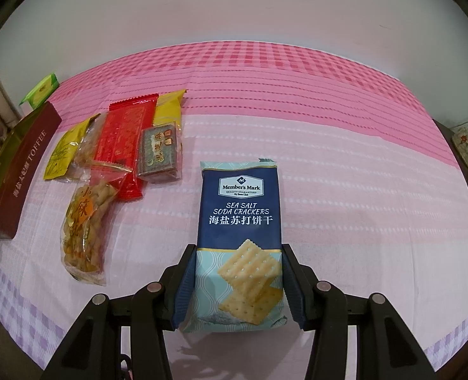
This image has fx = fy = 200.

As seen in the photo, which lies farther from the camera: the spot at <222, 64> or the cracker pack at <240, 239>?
the spot at <222, 64>

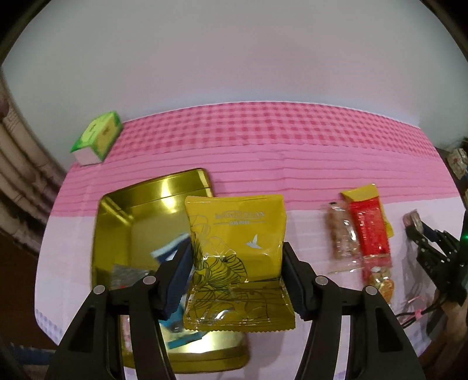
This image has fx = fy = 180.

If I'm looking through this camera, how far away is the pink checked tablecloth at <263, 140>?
317 millimetres

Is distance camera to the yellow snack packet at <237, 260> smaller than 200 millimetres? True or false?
true

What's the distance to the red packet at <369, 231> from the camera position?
186 millimetres

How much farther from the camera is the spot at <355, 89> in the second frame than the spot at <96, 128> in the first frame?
161 millimetres

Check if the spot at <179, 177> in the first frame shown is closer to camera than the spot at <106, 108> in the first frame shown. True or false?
true

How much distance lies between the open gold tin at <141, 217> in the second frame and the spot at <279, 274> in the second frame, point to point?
230 millimetres

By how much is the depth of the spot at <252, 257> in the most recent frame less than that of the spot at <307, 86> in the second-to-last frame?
134 millimetres

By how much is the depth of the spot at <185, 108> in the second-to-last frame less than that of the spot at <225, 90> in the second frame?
170 millimetres

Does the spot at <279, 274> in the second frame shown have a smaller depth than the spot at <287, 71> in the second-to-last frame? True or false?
true

